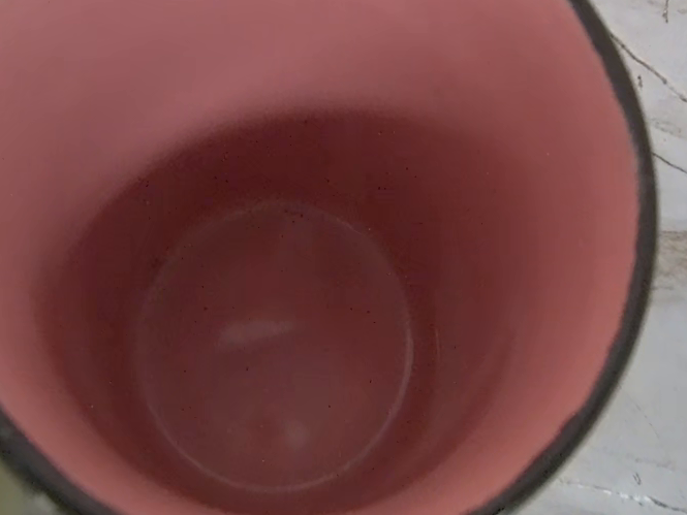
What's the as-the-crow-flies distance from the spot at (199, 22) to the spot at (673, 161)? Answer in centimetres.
17.2 centimeters
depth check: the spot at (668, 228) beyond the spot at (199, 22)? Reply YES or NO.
YES
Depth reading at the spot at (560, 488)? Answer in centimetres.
19.3 centimeters
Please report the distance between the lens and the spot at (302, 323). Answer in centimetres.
15.0 centimeters
